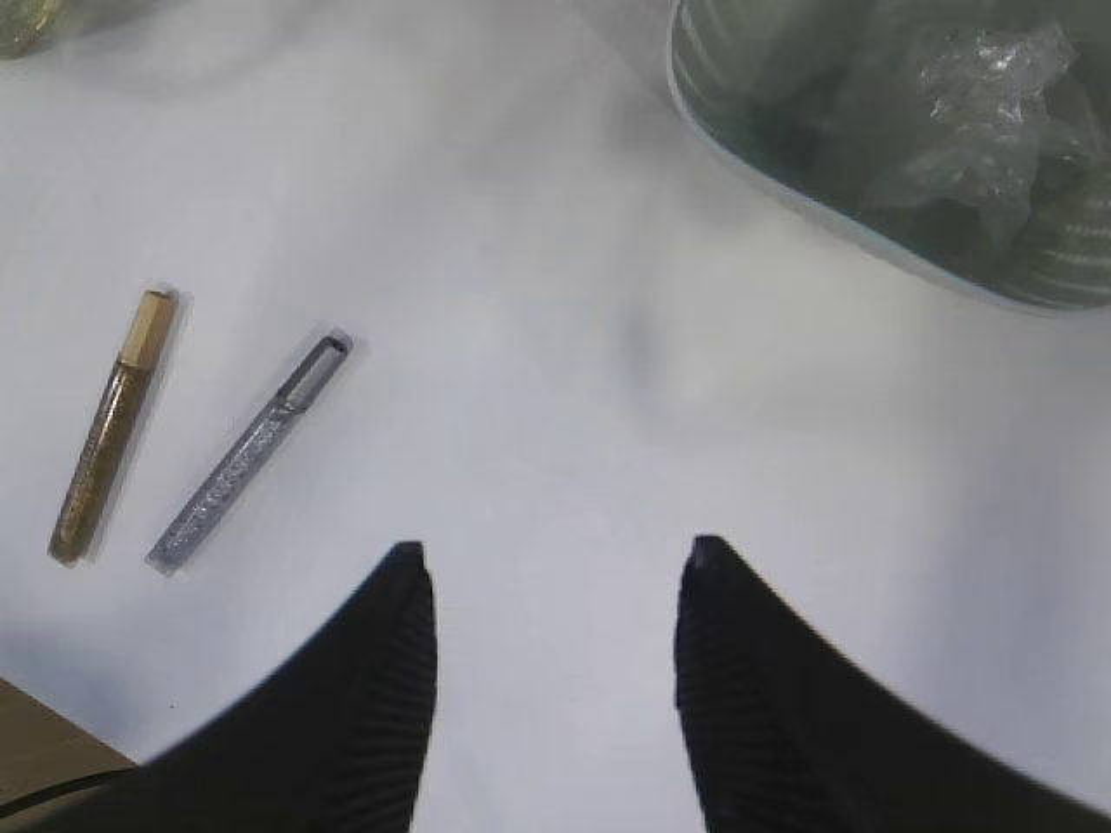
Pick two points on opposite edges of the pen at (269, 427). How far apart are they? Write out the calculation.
Real size: about 13.2 cm
Opposite edges: (158, 569), (342, 336)
Size in pixels = sqrt((342 - 158)^2 + (569 - 336)^2) = 297 px
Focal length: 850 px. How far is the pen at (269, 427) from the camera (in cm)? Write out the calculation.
Depth = focal length * real size / size in pixels = 850 * 13.2 / 297 = 37.8 cm
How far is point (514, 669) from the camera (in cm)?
34.8
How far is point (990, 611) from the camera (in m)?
0.306
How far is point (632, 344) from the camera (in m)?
0.330
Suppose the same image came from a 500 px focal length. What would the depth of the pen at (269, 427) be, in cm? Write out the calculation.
Depth = focal length * real size / size in pixels = 500 * 13.2 / 297 = 22.2 cm
